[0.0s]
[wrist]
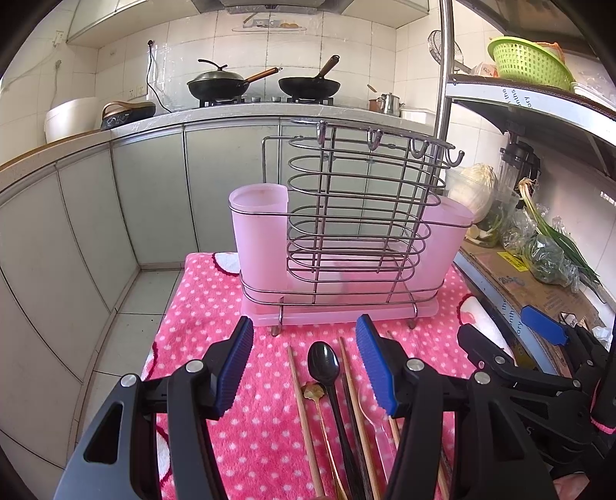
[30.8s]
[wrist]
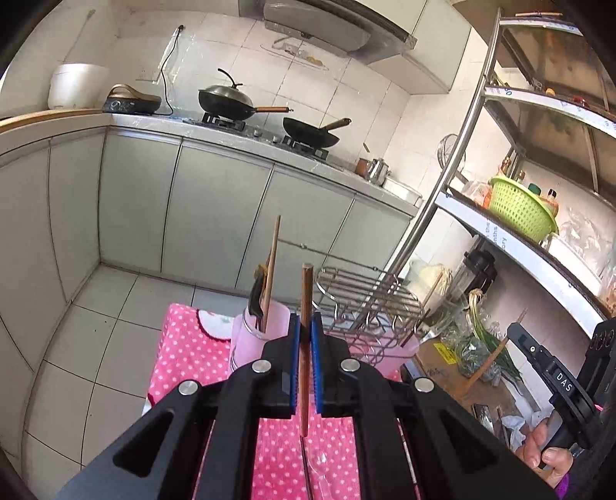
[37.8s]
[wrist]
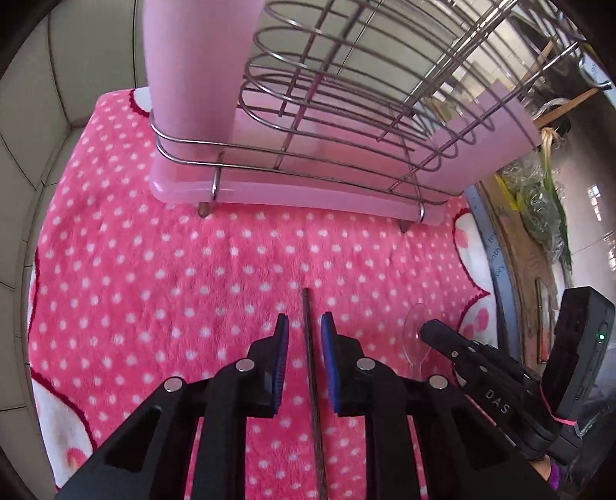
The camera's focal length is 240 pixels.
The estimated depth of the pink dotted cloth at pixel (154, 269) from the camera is 0.14m.
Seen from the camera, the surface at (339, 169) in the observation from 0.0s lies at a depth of 0.98m.
